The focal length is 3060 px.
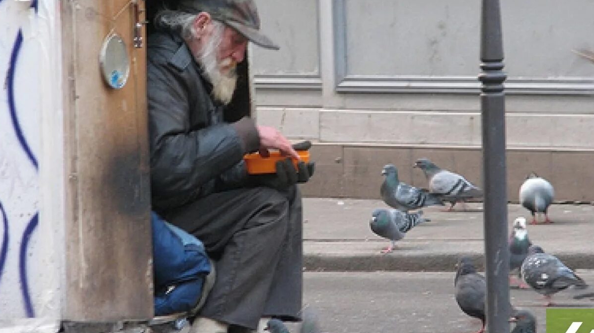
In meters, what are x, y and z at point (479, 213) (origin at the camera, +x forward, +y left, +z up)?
(24.46, -1.46, -0.37)

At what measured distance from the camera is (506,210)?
12.9 metres

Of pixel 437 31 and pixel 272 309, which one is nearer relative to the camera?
pixel 272 309

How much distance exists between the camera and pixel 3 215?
37.7 feet

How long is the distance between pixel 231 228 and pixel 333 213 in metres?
11.8

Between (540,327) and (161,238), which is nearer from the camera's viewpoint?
(161,238)

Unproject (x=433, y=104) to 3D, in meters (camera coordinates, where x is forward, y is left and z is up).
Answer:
(25.58, -1.14, 0.52)

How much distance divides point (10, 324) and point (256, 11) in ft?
6.99

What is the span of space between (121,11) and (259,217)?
1453 millimetres

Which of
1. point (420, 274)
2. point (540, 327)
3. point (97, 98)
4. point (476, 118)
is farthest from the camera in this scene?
point (476, 118)

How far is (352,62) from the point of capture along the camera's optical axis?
26238 mm

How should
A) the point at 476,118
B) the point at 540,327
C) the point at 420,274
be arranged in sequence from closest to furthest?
1. the point at 540,327
2. the point at 420,274
3. the point at 476,118

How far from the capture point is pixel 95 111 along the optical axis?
1147 centimetres

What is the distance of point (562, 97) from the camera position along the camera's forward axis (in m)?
24.6

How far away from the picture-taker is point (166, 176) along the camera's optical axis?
39.9 feet

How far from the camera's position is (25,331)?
11628 mm

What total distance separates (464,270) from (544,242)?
174 inches

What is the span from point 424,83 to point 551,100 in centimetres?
135

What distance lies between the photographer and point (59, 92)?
36.8 feet

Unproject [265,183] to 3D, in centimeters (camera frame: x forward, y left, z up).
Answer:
(1305, 13, -7)

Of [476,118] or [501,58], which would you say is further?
[476,118]

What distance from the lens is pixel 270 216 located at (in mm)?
12749

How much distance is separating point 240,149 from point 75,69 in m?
1.20
